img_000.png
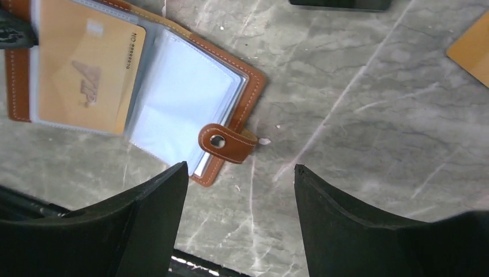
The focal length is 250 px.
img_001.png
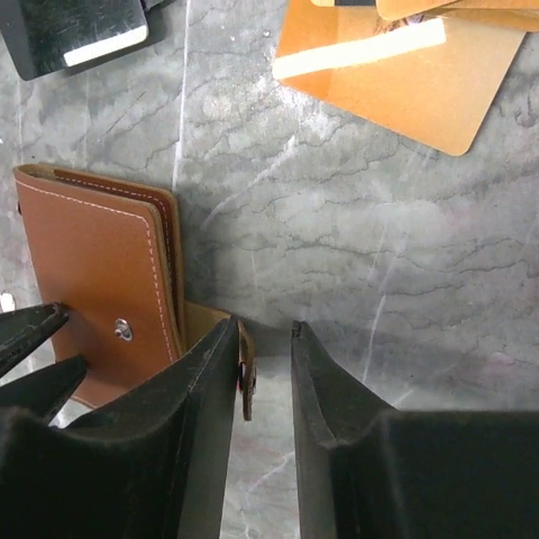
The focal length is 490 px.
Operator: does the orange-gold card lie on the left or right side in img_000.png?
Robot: left
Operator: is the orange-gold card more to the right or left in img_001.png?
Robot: right
